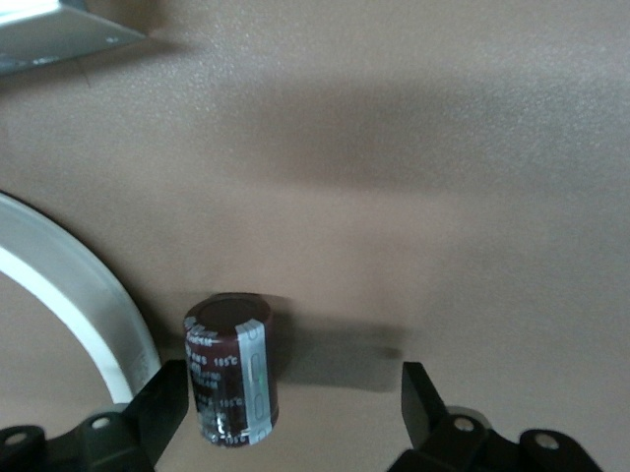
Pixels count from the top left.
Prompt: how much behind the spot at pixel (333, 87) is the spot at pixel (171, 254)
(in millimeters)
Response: ~21 mm

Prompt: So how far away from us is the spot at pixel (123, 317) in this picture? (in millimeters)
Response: ~136 mm

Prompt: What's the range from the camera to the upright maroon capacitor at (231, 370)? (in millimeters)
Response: ~122 mm

